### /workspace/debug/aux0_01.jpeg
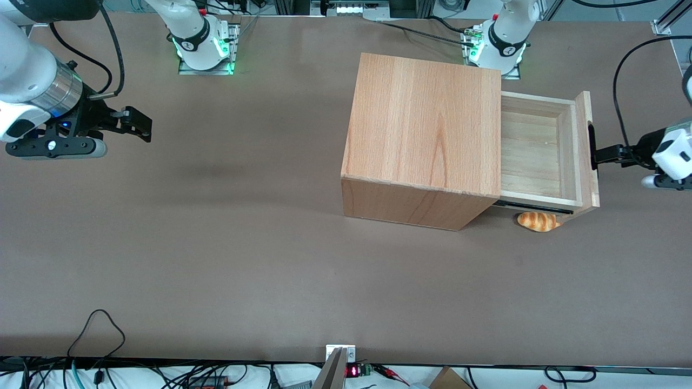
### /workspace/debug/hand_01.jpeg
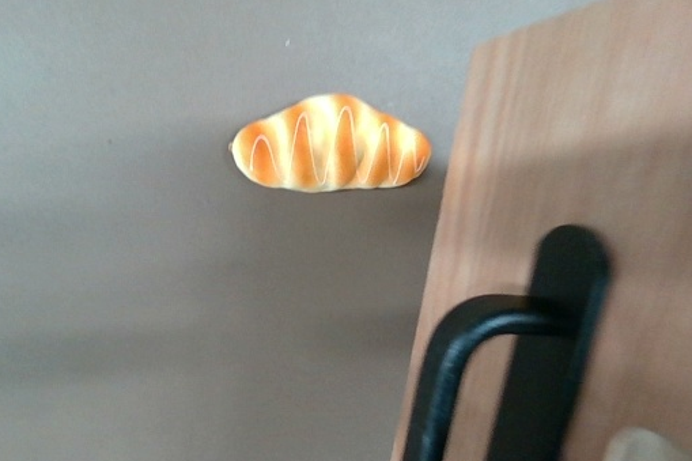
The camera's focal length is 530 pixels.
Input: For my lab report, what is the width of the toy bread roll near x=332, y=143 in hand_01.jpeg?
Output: 0.061 metres
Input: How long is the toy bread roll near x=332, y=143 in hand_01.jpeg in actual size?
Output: 0.132 metres
